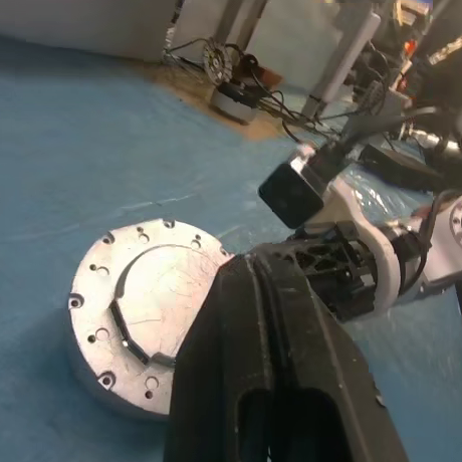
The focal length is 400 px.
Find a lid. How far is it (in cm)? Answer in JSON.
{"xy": [155, 296], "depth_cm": 17.8}
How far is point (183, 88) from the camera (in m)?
0.773
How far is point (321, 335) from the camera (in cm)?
6.6
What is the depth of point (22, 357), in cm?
17.4
